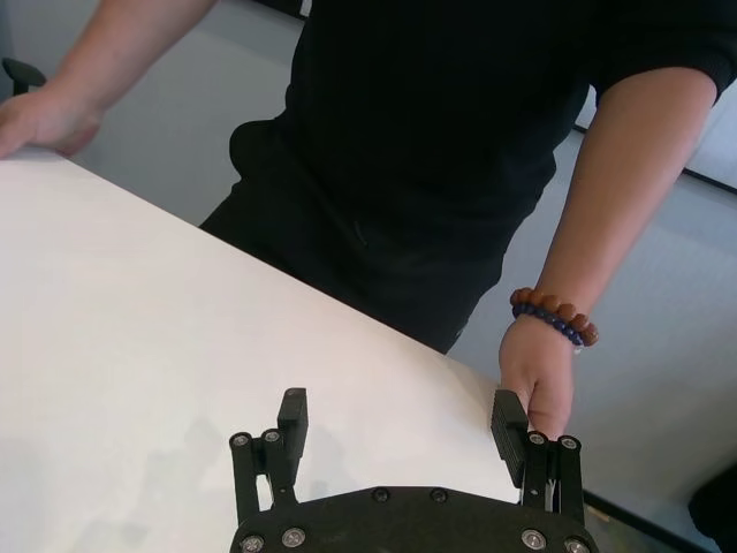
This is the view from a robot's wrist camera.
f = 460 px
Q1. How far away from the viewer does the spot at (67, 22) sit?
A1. It's 1.375 metres away.

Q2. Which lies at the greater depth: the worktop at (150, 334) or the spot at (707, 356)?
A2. The spot at (707, 356) lies farther out.

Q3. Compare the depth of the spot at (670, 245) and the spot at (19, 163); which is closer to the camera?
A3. It's the spot at (19, 163).

